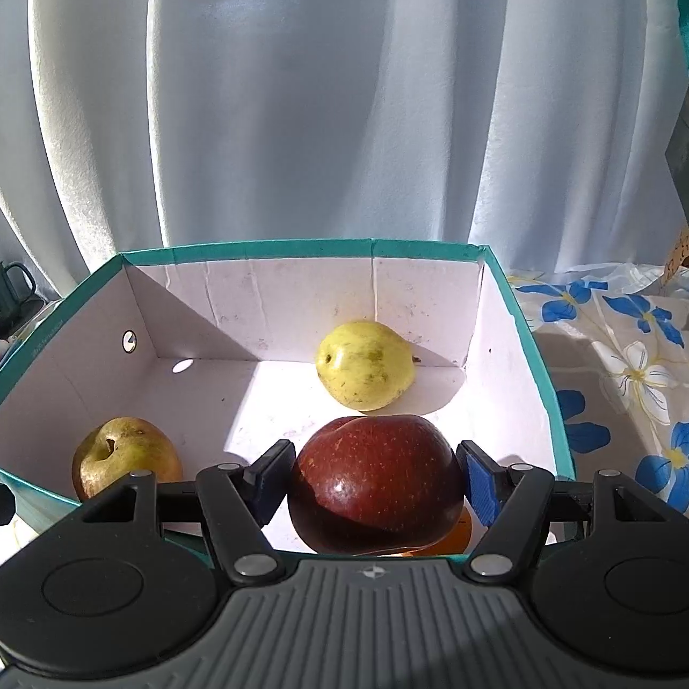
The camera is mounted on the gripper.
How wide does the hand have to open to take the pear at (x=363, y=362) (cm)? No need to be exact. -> Close to 6 cm.
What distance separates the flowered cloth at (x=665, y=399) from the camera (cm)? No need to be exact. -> 28 cm or so.
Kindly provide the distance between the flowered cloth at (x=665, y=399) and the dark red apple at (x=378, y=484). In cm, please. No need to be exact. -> approx 31 cm
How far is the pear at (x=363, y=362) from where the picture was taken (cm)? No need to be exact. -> Approximately 25 cm.
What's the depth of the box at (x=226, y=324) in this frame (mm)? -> Looks like 308 mm.
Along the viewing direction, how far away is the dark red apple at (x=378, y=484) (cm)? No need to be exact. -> 11 cm.
